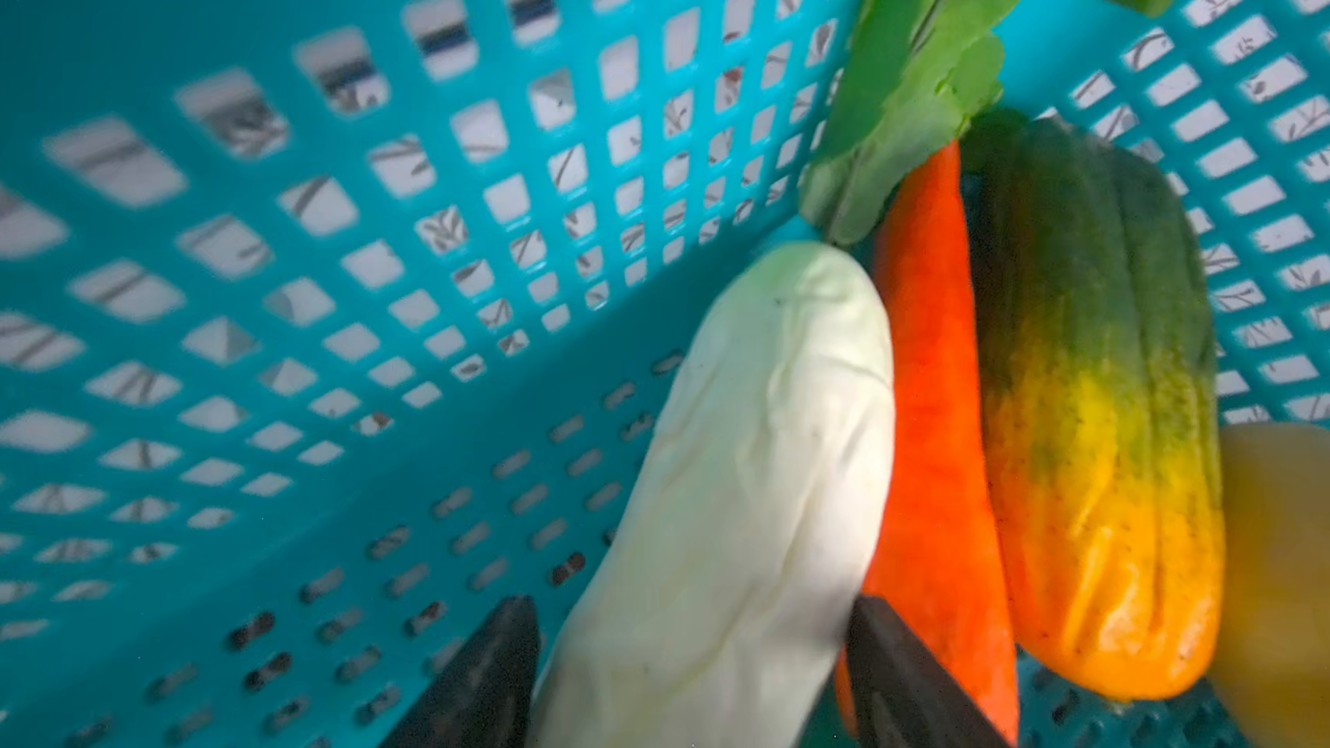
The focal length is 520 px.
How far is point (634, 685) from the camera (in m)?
0.079
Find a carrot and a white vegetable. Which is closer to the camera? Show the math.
Carrot: at (936, 566), depth ≈ 10.6 cm
White vegetable: at (702, 637), depth ≈ 8.1 cm
Depths: 8.1 < 10.6
Closer to the camera: white vegetable
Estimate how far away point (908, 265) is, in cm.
12.8
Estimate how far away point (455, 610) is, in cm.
11.9
